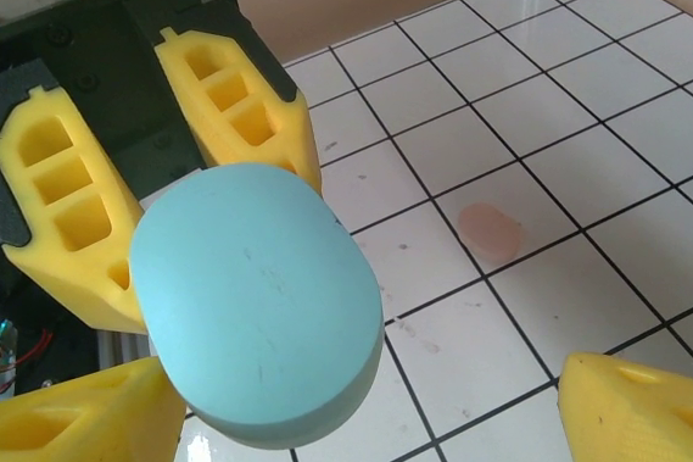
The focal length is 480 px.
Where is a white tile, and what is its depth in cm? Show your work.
Pixel: (458, 382)
Edge pixels: (440, 302), (493, 410)
Size in pixels = √((493 − 440)² + (410 − 302)²) = 120 px
Actual size ≈ 9.3 cm
Depth = focal length × actual size / size in pixels = 480 × 9.3 / 120 = 37.2 cm
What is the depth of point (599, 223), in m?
0.431
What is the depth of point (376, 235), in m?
0.465
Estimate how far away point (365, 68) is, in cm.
62.4
